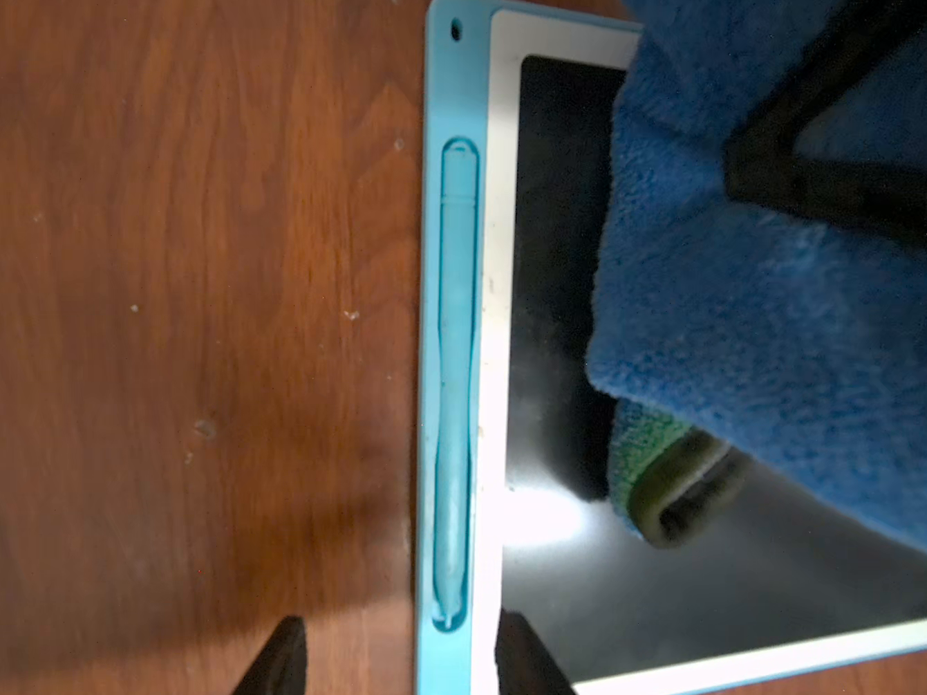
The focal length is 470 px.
Were this image turned on its side clockwise, would the tablet be shown below or above the stylus?

Below

Which way would a fan aimed from the stylus at the tablet push the air, right or left as seen by the camera?

Right

Reading the picture downward from its upper edge, which comes last, the stylus or the tablet?

The tablet

